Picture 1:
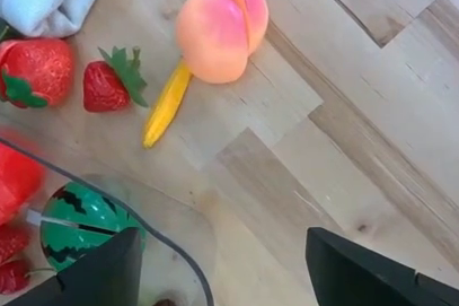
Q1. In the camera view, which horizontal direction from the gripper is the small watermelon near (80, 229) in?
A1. Left

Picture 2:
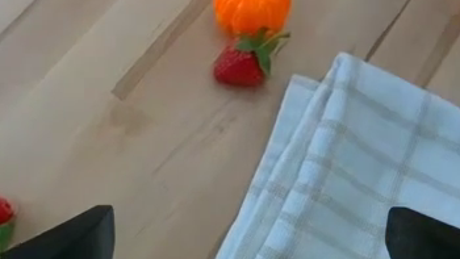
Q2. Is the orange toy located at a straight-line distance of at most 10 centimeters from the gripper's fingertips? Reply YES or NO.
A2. NO

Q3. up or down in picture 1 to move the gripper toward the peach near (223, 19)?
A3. Up

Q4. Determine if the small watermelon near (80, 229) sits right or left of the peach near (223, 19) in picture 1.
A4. Left

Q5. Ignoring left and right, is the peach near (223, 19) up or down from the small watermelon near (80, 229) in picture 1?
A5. Up

